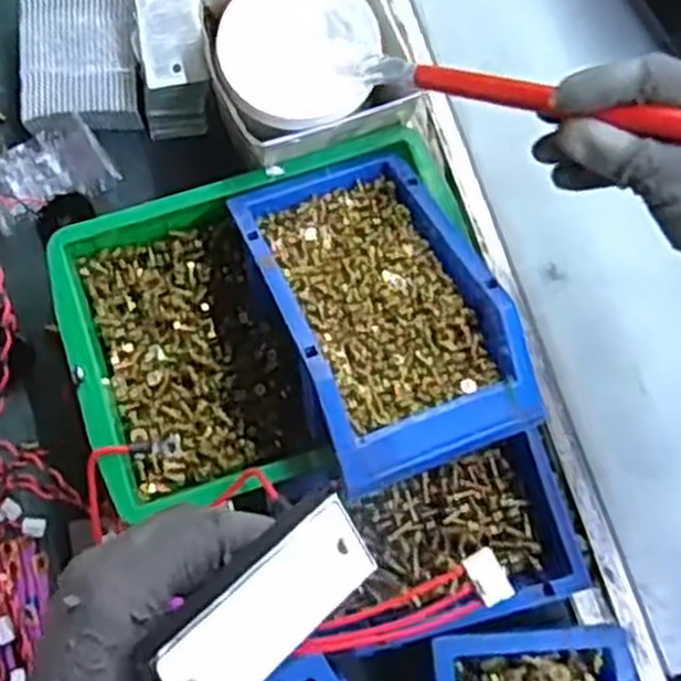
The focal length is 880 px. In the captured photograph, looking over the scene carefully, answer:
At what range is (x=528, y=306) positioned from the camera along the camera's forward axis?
632 mm

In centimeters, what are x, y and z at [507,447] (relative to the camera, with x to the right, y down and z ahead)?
(9.6, 6.0, 55.8)

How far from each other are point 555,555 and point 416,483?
0.273 ft

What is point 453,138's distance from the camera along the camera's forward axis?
641 millimetres

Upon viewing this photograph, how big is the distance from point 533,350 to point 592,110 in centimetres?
25.0

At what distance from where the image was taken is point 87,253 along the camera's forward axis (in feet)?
1.790

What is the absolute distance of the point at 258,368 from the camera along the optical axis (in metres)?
0.559

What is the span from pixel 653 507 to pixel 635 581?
0.157ft

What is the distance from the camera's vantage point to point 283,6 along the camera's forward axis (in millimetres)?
507

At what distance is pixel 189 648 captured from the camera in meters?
0.289

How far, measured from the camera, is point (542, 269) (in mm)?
636

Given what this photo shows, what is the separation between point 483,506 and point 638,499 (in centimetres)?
13.2

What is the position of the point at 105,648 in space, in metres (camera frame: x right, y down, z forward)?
(-0.079, 0.100, 0.303)

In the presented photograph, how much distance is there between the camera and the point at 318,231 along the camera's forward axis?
1.746 ft

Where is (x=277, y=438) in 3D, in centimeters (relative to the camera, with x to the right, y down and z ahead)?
(-4.0, 5.7, 55.1)

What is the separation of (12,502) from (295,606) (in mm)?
314

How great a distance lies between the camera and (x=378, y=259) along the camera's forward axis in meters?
0.522
